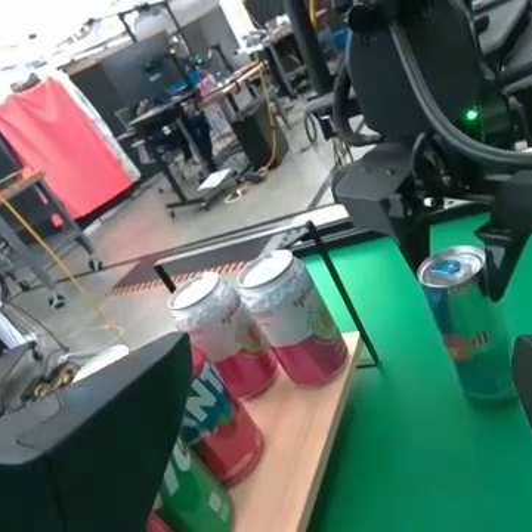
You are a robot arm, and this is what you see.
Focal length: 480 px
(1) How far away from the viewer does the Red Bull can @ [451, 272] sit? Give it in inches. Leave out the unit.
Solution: 13.8
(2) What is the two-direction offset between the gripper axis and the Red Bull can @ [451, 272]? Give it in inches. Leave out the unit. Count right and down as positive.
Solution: [+3.7, +2.6]
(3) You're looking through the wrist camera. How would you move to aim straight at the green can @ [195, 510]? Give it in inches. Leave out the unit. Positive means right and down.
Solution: [-3.6, +8.5]
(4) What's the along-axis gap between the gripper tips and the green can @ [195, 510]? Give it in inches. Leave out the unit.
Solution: 6.3
